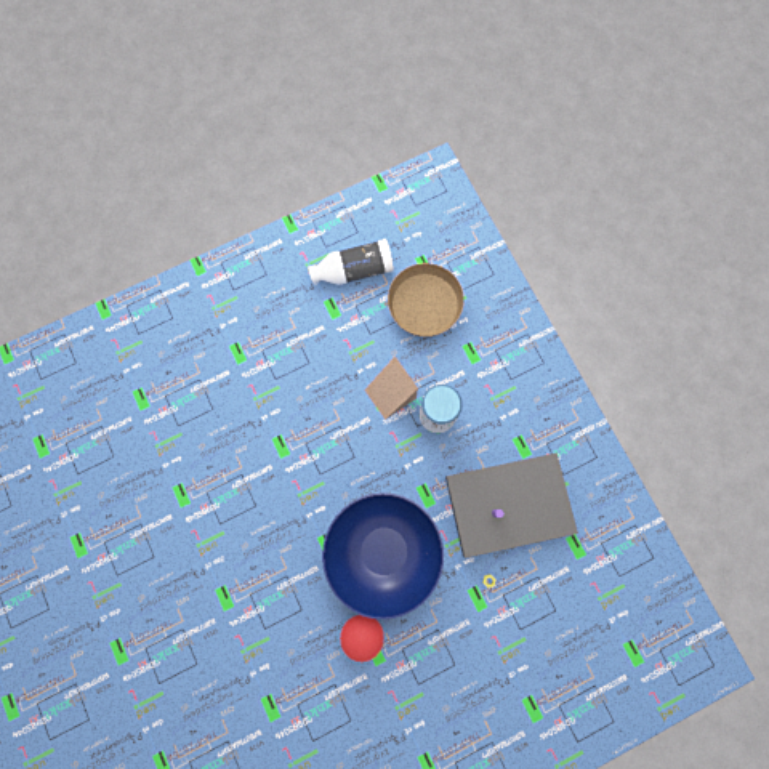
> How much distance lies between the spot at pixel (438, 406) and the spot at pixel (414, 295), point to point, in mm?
259 millimetres.
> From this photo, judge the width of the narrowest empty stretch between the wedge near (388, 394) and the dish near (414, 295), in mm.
64 millimetres.
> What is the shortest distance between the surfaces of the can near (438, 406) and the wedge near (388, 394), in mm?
16 millimetres.
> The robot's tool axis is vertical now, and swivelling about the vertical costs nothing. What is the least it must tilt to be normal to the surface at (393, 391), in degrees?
55°.
